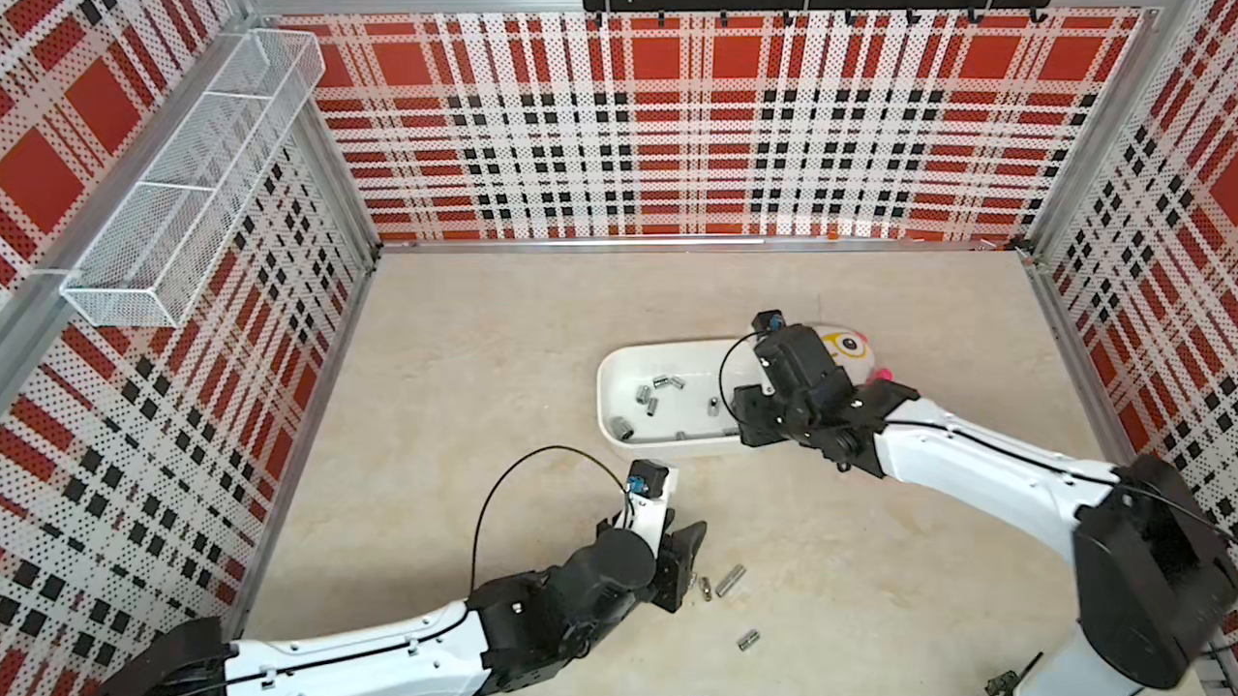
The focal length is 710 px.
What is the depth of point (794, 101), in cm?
108.2
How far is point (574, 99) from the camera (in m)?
1.070
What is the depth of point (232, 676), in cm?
44.9
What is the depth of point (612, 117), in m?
1.096
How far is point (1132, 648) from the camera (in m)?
0.461
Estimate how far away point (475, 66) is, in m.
1.016
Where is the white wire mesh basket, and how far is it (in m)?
(147, 266), 0.695 m
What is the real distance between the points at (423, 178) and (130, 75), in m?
0.472
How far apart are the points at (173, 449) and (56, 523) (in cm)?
15.5
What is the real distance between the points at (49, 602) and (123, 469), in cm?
13.4
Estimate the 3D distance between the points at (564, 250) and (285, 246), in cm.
45.2
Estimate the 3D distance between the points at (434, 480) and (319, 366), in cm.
32.4
